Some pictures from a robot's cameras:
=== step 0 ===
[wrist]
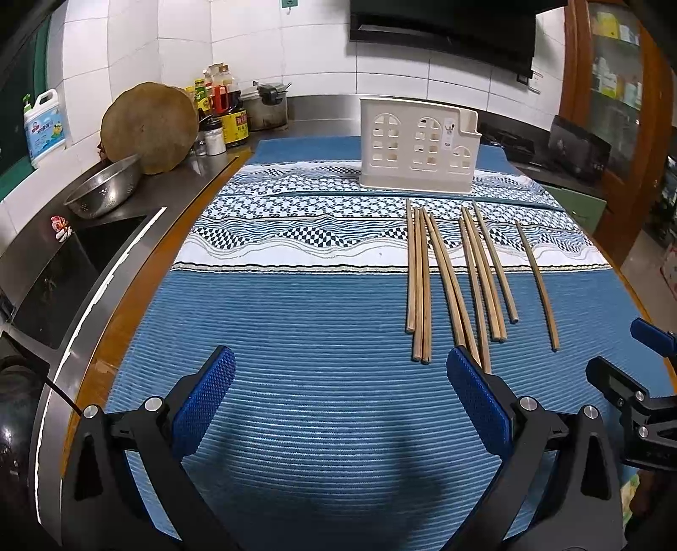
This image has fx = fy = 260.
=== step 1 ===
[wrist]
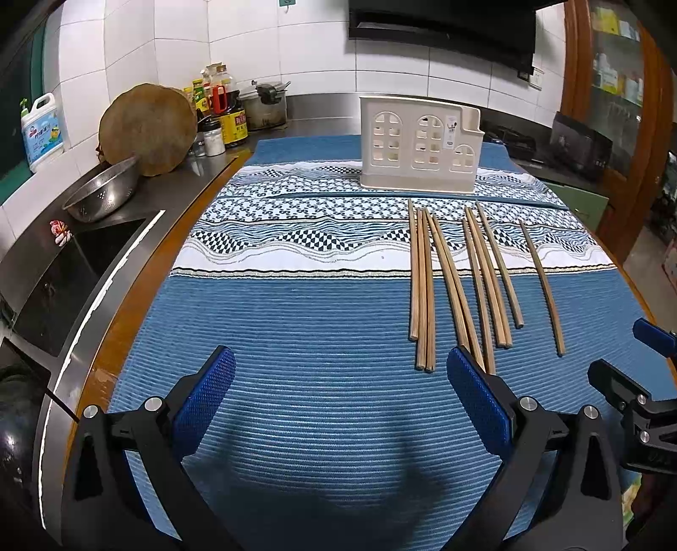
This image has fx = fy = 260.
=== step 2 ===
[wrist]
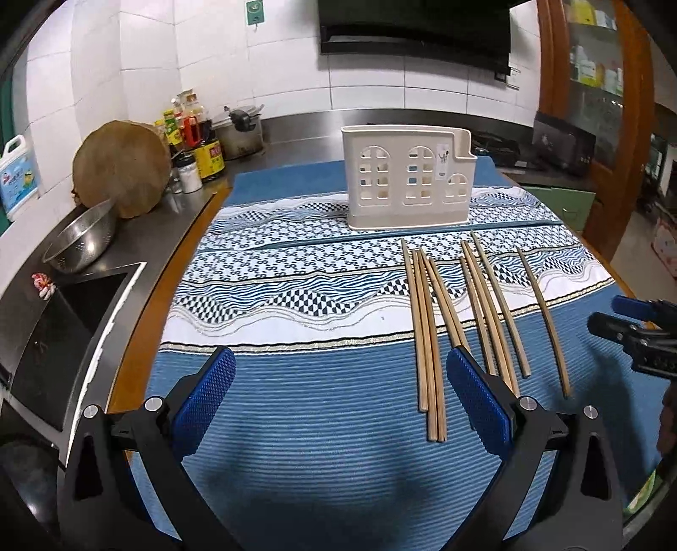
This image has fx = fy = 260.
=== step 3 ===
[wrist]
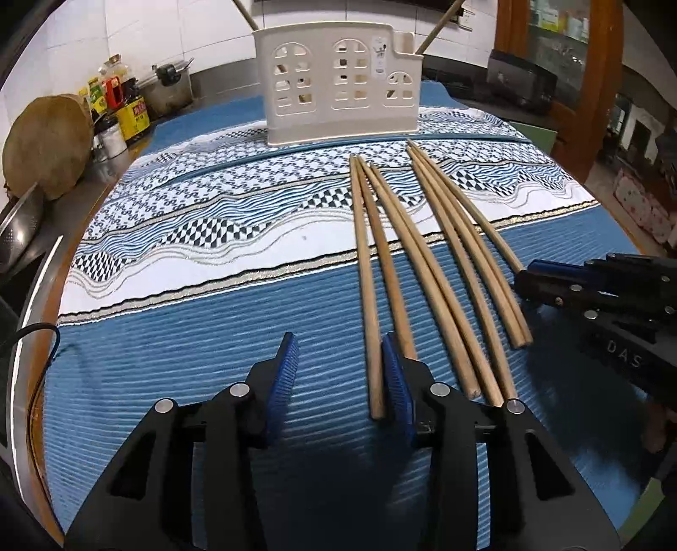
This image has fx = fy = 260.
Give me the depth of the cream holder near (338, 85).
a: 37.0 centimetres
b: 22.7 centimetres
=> b
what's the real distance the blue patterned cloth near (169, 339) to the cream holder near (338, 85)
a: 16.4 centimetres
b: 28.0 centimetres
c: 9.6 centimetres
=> b
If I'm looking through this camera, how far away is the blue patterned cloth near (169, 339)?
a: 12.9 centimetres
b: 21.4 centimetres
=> a
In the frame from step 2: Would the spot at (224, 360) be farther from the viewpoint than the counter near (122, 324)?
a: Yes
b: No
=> b
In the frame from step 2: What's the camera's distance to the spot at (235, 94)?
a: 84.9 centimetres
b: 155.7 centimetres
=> a
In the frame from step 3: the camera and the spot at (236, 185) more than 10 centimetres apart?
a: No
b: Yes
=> b
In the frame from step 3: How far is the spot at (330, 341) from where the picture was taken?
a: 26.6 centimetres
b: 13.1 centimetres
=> b
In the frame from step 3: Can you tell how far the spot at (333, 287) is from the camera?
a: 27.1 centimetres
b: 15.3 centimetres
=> b
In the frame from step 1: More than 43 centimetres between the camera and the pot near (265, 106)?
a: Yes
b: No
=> a
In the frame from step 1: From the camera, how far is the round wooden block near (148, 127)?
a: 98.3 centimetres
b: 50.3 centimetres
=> b
